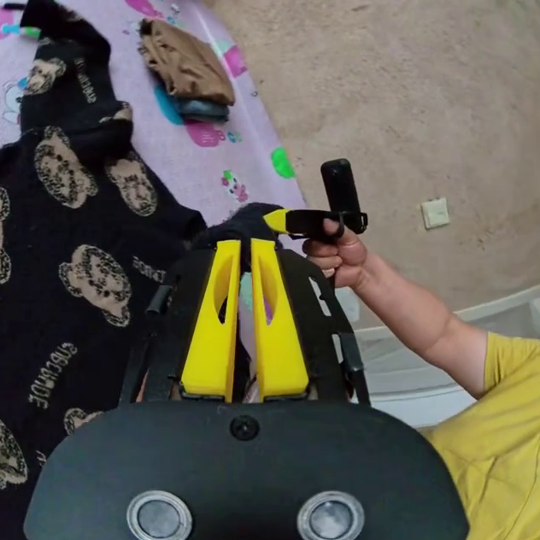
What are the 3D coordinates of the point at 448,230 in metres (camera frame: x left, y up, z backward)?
(-0.600, 0.117, -0.672)

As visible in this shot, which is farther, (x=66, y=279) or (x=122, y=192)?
(x=122, y=192)

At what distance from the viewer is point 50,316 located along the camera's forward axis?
0.625 feet

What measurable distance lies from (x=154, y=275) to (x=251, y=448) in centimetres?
33.0

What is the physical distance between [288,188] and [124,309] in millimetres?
674

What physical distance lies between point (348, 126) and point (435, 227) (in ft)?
1.44

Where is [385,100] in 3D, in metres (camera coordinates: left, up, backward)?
(-0.362, 0.499, -0.562)

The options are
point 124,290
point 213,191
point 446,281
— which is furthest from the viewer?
point 446,281

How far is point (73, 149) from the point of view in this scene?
0.22 m

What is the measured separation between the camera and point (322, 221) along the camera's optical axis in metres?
0.27

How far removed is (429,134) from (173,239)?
0.76m

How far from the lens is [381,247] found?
31.09 inches

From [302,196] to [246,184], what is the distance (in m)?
0.24

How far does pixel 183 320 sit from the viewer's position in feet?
0.26

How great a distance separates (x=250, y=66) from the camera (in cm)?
63.4

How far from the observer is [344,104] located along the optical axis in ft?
2.01

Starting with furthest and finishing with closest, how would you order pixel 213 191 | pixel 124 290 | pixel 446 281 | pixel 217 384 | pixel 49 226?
1. pixel 446 281
2. pixel 213 191
3. pixel 124 290
4. pixel 49 226
5. pixel 217 384

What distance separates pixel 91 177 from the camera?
10.19 inches

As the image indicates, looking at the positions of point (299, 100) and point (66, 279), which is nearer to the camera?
point (66, 279)

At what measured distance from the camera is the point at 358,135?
645mm

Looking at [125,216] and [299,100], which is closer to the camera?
[125,216]

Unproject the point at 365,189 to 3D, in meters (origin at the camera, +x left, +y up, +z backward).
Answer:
(-0.315, 0.257, -0.720)

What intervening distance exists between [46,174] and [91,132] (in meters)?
0.09
